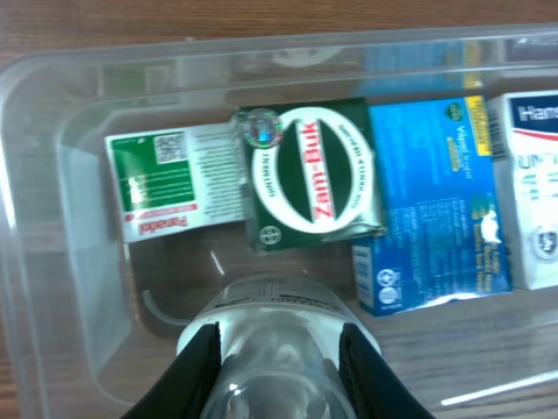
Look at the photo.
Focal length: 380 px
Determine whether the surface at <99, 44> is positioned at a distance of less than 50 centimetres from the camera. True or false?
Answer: True
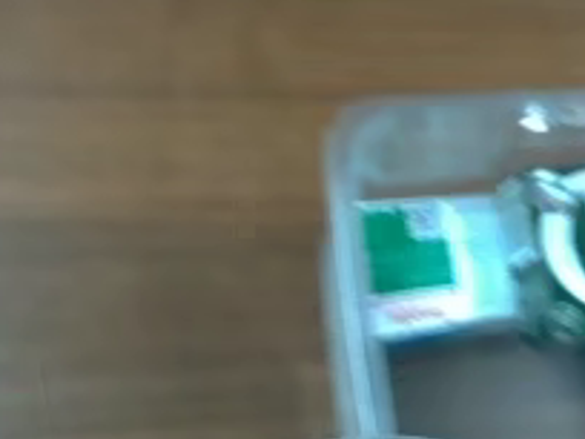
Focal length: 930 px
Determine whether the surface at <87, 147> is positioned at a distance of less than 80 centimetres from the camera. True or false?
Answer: True
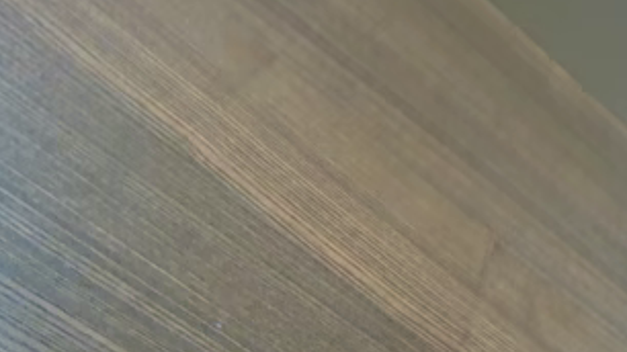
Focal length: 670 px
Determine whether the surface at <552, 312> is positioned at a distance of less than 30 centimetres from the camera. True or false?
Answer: False
